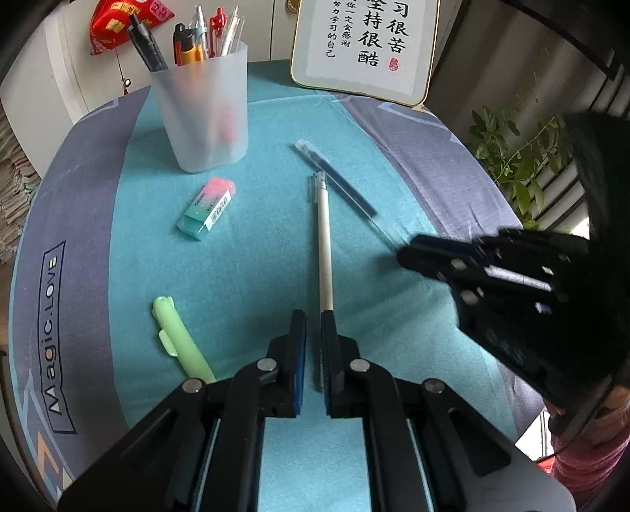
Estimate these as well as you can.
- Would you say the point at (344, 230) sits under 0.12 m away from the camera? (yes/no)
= No.
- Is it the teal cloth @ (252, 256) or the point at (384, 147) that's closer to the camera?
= teal cloth @ (252, 256)
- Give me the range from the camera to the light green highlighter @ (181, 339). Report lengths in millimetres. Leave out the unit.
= 108
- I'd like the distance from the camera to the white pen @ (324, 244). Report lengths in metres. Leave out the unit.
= 0.153
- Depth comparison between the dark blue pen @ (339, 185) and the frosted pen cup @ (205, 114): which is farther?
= dark blue pen
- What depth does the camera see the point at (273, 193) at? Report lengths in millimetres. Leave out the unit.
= 171
